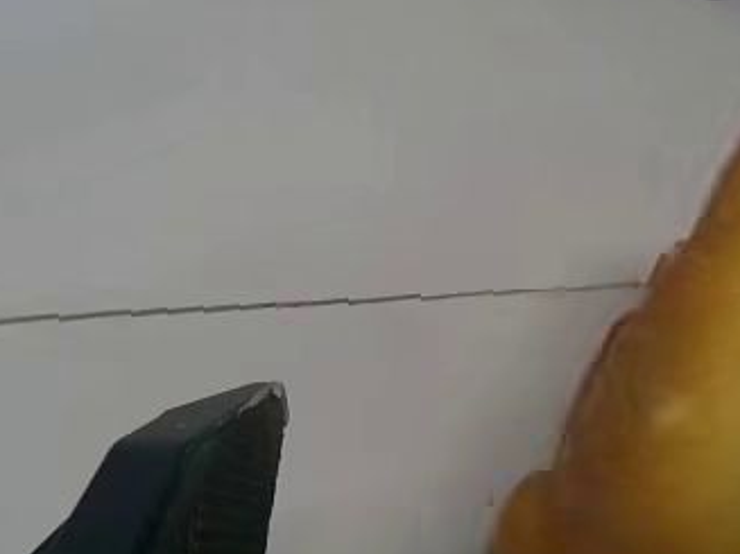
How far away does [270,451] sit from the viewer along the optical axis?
102 mm

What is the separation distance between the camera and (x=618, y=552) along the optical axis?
0.330ft

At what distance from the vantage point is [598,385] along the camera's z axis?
12.6 cm

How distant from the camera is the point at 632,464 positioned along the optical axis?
10.9cm

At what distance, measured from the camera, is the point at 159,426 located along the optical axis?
8.6 cm

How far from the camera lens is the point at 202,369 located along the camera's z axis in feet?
0.62

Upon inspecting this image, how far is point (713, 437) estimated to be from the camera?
113mm

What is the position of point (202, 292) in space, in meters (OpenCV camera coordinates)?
(-0.036, 0.004, 0.206)

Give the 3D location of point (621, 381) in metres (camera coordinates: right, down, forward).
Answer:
(0.035, 0.015, 0.122)

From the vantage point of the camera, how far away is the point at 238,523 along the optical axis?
88 millimetres

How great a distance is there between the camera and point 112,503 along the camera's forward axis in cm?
7.3
